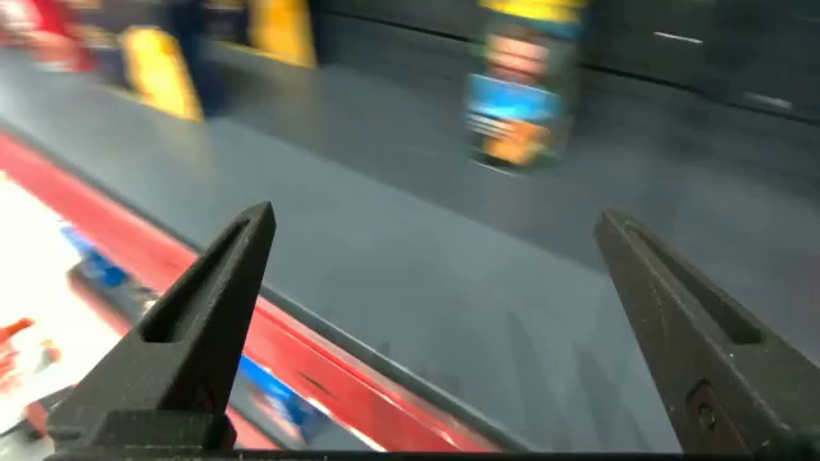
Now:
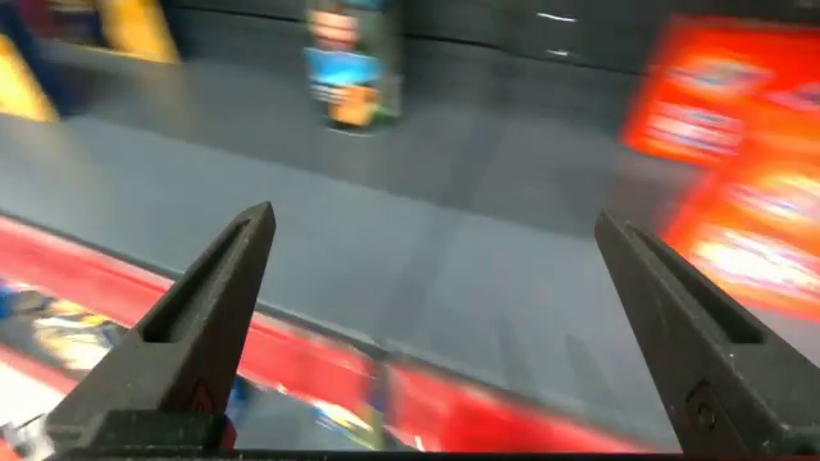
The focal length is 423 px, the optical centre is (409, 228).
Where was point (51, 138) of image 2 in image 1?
[192, 138]
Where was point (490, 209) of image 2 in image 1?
hidden
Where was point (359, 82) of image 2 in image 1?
[529, 118]
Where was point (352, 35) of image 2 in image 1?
[537, 66]
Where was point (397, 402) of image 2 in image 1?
out of view
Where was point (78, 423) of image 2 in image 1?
on the gripper
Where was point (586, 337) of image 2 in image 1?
out of view
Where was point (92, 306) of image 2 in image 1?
hidden
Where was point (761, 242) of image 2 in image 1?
out of view
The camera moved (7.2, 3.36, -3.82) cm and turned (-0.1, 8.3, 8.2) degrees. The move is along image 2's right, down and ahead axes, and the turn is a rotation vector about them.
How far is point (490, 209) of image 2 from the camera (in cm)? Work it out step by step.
Same point in image 1: hidden, so can't triangulate
Estimated depth ≈ 32.0 cm
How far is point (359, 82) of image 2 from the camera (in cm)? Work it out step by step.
Same point in image 1: (529, 118)
Lens distortion: small
With the camera's turn undone = (529, 118) rotated by (0.1, -8.3, -8.2) degrees = (449, 109)
Disparity in x = 449 - 359 = 90 px
Pixels from centre = 449 - 409 = 40 px
Depth = (focal length * move right - pixels from centre * move ahead) / disparity = (423 * 7.2 - 40 * (-3.82)) / 90 = (3045.6 - (-152.8)) / 90 = 3198.4 / 90 = 35.5 cm
